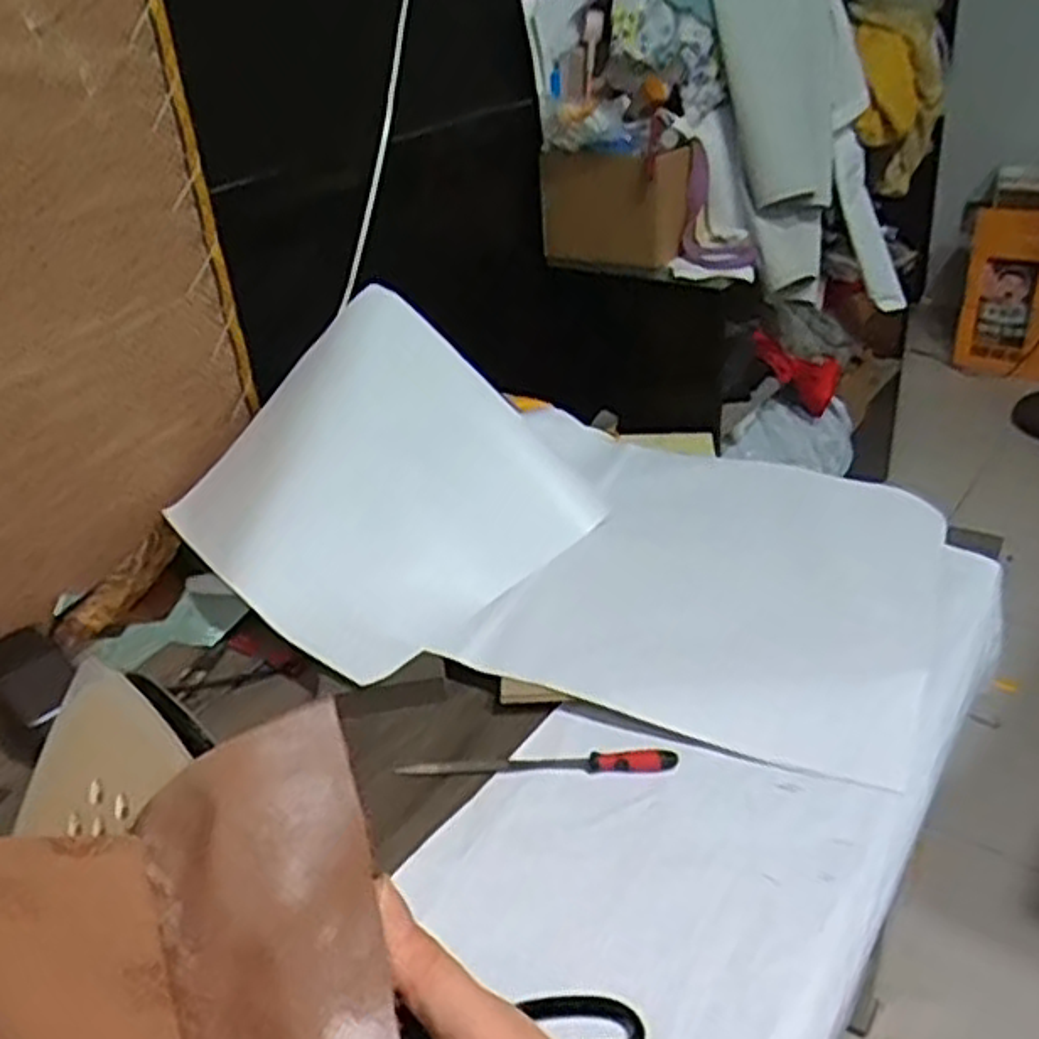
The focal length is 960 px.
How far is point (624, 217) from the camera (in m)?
1.361
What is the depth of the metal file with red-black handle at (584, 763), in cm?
67.5
